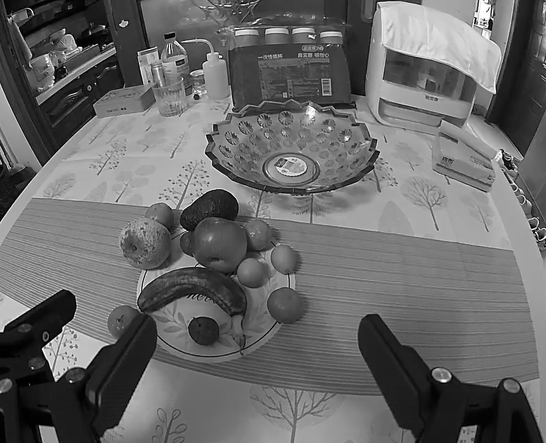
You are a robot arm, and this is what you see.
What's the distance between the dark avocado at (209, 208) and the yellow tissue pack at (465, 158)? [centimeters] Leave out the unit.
47.6

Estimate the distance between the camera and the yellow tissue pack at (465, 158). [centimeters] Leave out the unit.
44.0

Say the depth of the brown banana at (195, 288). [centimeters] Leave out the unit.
30.8

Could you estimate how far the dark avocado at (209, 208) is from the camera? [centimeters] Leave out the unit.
35.4

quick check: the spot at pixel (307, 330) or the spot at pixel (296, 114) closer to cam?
spot at pixel (307, 330)

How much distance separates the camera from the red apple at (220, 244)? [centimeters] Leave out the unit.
31.4

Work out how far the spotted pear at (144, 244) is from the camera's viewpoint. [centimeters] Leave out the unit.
31.5

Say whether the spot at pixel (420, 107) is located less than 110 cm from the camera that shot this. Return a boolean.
True

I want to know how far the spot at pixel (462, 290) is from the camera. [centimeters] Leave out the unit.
32.2

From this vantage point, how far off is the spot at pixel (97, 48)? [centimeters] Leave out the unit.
134.7

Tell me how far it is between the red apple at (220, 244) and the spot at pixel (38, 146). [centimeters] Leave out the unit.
141.2

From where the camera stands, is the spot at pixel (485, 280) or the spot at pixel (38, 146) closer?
spot at pixel (485, 280)

